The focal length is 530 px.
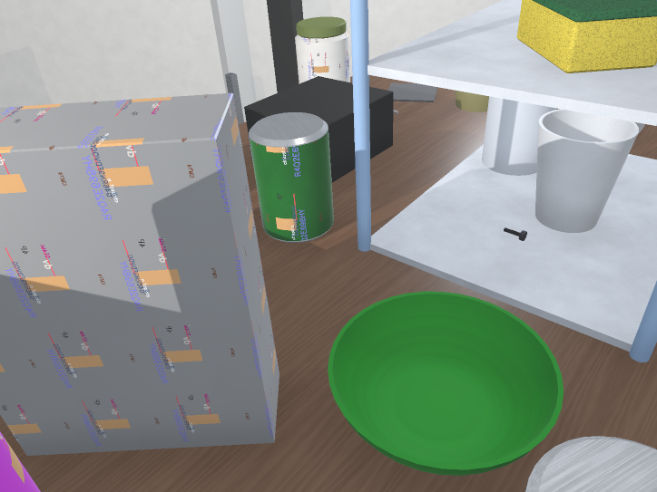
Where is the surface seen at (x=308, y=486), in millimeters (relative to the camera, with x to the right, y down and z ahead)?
(-11, 143, 312)

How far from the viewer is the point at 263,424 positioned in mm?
326

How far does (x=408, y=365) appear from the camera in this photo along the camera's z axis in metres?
0.378

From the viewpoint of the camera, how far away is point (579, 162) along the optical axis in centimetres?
44.7

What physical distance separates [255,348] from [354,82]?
23.1 cm

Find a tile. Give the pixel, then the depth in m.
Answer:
(413, 92), 0.849 m

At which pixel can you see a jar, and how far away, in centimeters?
(322,49), 75.0 centimeters

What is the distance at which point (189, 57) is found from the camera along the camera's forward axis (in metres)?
2.724

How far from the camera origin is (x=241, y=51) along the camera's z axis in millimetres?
2693

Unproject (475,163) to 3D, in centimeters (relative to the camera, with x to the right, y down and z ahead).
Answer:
(17.5, -9.8, 62.4)

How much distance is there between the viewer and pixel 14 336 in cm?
27.9

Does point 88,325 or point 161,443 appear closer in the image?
point 88,325

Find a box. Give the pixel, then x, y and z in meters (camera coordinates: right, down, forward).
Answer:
(117, 276), at (-0.103, 0.015, 0.257)

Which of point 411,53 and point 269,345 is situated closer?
point 269,345

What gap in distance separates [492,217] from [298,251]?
7.76 inches

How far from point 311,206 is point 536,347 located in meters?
0.241

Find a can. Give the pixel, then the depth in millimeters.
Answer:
(293, 176), 474 millimeters

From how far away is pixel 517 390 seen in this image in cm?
34.3

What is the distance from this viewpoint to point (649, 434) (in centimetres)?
32.7

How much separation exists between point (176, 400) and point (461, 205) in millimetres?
356

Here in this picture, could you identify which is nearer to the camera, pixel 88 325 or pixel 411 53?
pixel 88 325
